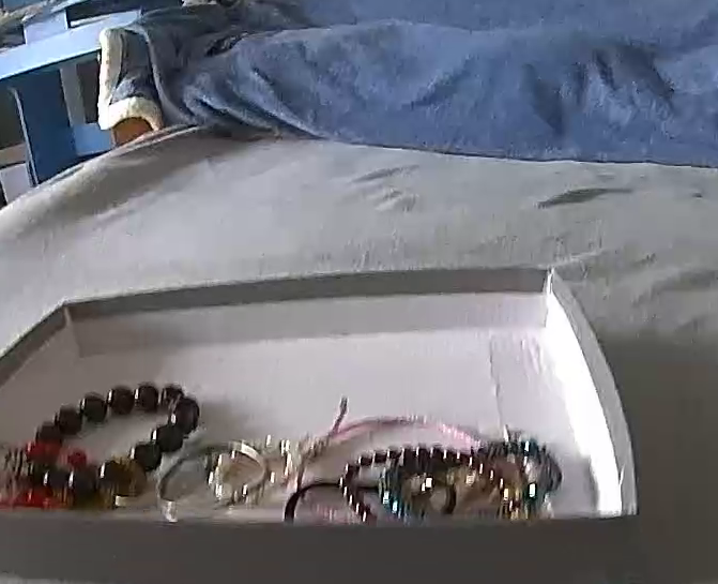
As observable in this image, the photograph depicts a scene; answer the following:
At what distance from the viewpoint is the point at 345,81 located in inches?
38.45

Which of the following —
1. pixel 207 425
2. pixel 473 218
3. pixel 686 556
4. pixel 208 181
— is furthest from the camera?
pixel 208 181

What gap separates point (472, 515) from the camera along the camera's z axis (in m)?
0.219

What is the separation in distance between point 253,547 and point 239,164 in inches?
29.80

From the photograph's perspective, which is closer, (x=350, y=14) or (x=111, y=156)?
(x=111, y=156)

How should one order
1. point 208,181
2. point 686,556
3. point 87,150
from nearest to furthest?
point 686,556, point 208,181, point 87,150

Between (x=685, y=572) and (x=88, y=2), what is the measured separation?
1.574 metres

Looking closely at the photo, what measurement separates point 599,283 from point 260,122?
71.0cm

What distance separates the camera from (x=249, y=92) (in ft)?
3.268

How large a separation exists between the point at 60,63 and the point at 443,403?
1565mm

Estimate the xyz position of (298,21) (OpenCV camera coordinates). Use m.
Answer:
(-0.116, -0.534, 1.214)

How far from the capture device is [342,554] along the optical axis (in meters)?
0.185

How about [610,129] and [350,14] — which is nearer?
[610,129]

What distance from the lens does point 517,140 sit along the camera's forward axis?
88.9 centimetres

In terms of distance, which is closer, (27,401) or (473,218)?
(27,401)

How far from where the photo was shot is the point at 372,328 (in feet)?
1.183

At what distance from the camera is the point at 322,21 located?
47.26 inches

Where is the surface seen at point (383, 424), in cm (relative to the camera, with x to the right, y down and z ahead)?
(1.1, 5.8, 28.3)

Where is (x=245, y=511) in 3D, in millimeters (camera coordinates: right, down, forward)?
(-44, 83, 239)

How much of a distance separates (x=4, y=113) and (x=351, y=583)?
2.225 m

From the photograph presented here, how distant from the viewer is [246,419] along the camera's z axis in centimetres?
29.9

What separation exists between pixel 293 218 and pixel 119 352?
25.9cm

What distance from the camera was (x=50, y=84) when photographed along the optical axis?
1.823 m
